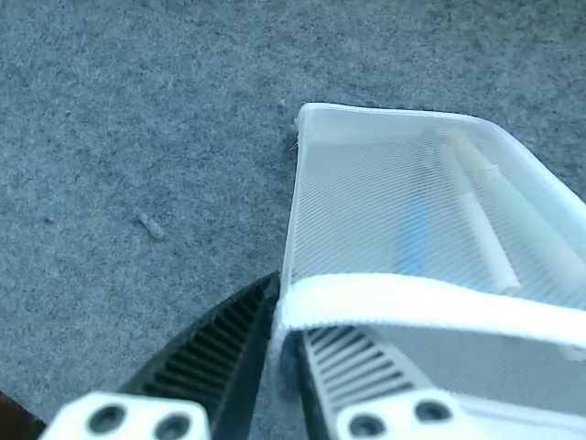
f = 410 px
distance from camera to the surface at [354, 53], in mm?
287 mm
How far is the surface at [38, 146] away from the surface at [433, 150], in mm?
283 mm
what depth is the surface at [40, 294] at
Give it in mm.
291 mm
Need depth of the surface at [15, 330] from the camera. Give it in mm.
289 mm
How far away does the surface at [38, 146] sit from the point where this was shot, in mm?
312 mm
